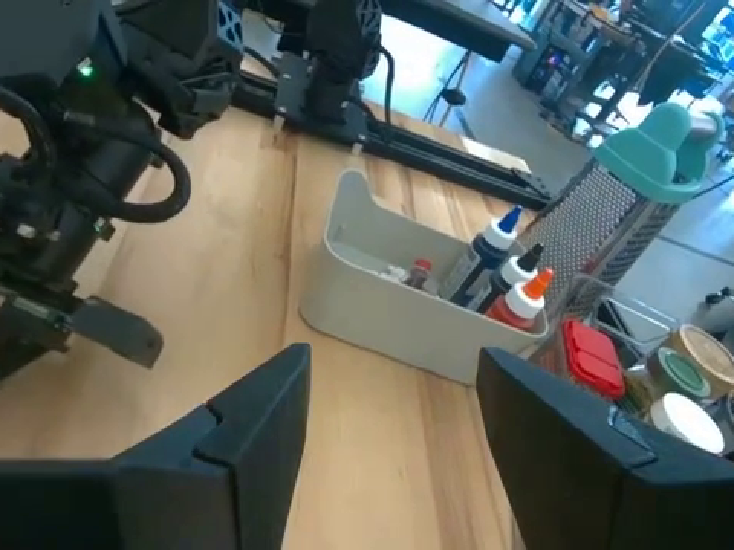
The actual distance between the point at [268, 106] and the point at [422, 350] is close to 39.4 centimeters.
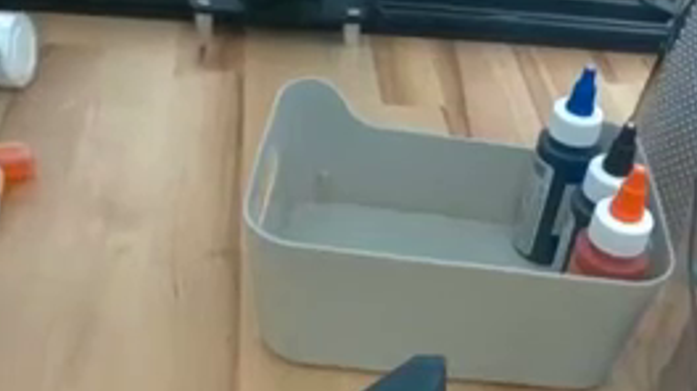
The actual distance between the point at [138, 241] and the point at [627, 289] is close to 26.2 centimeters.
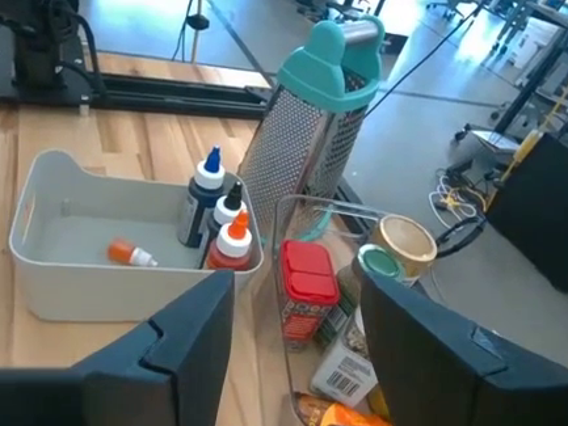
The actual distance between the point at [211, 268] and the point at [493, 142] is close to 304.2 centimeters.
